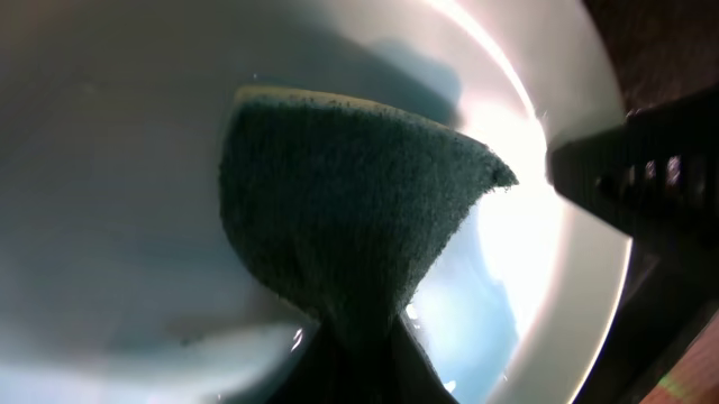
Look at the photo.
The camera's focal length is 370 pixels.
the teal sponge distance from lens: 78mm
the teal sponge physical width: 55mm
